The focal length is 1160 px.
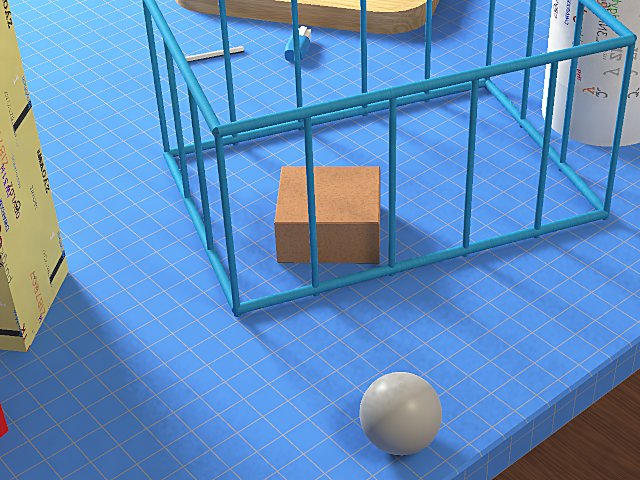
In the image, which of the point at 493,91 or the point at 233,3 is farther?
the point at 233,3

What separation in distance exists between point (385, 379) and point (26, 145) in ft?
0.79

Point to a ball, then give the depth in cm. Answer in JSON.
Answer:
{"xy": [400, 413], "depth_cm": 58.2}

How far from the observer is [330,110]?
0.63 meters

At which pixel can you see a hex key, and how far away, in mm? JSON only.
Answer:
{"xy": [212, 55], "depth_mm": 932}

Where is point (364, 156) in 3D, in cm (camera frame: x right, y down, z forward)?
(3.1, -5.9, 82.1)

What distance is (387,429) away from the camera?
0.58 metres

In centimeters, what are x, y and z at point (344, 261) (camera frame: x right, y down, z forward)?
(1.5, 1.3, 72.9)

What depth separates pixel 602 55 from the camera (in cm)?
77.7

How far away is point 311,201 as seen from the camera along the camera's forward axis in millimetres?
663

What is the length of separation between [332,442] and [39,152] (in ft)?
0.78

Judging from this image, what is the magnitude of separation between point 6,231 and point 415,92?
0.776 ft

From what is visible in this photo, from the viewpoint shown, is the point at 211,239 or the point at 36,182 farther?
the point at 211,239

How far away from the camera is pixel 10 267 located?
25.41 inches

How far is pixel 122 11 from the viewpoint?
1.00 metres

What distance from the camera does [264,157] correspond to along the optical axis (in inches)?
32.45

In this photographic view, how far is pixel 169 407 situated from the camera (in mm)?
641

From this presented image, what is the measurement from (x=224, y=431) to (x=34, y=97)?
38.4 centimetres

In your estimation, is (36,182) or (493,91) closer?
(36,182)
